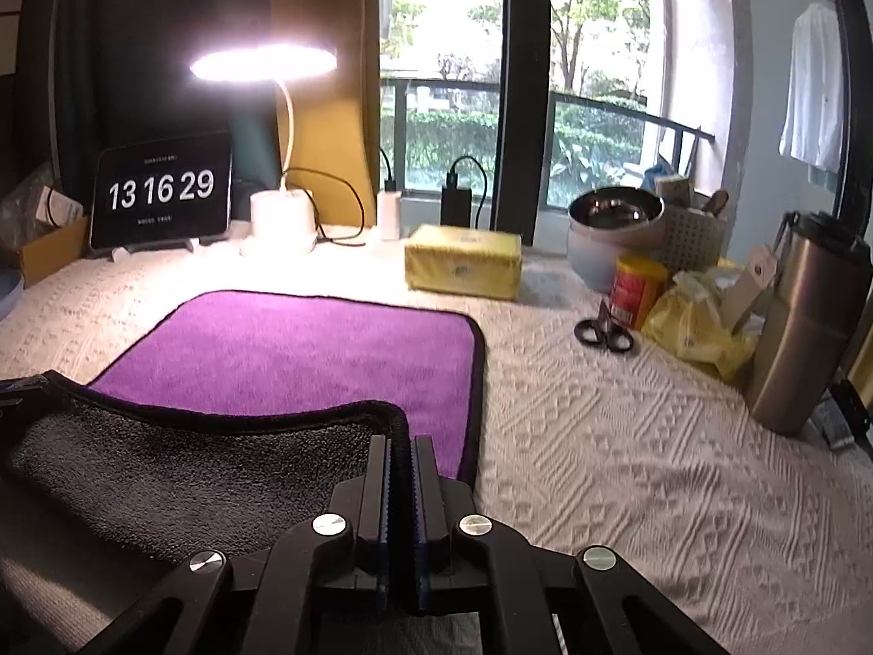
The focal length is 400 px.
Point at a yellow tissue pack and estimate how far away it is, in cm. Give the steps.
Location: (452, 260)
Edge pixels: (405, 254), (520, 267)
Apparent size = sqrt((520 - 405)^2 + (267 - 254)^2) = 116 px
Real size ≈ 11.9 cm
Depth = focal length * real size / apparent size = 400 * 11.9 / 116 = 41.0 cm
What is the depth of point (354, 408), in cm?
16.3
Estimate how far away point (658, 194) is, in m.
0.39
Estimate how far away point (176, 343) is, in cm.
31.2
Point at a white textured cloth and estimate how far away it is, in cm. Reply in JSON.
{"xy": [704, 477], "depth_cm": 18.7}
